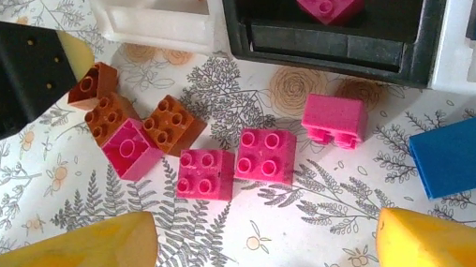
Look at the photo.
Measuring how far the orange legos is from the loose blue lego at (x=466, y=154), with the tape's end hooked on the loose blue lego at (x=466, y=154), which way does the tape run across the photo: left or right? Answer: Left.
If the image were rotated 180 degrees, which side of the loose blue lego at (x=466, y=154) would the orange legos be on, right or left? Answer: Right.
